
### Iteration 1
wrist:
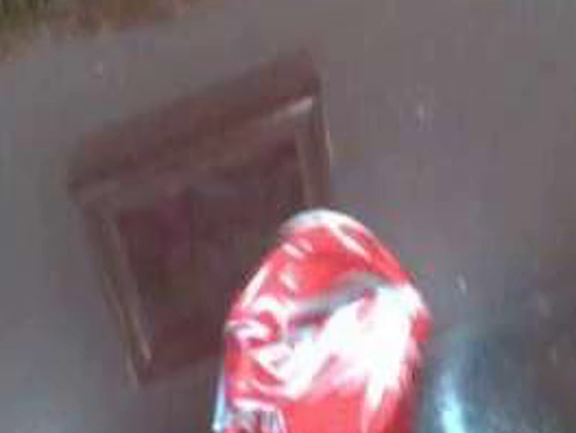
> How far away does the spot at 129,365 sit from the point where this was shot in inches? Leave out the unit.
12.7

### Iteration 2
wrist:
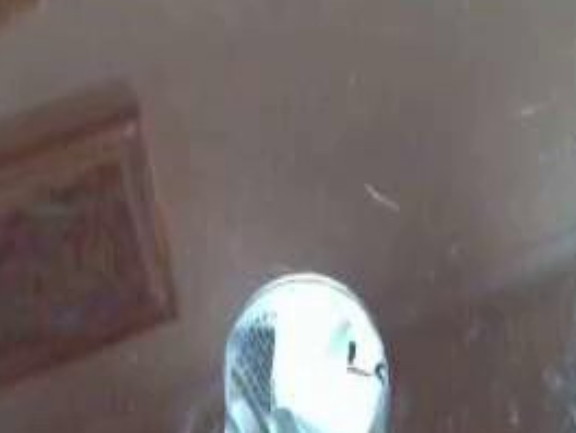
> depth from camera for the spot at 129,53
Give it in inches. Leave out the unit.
20.5
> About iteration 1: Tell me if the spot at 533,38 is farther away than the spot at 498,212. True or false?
True
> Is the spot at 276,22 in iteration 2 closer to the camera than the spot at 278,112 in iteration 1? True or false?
False
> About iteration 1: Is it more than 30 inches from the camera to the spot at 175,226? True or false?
False
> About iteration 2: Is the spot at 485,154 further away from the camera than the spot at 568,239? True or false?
True
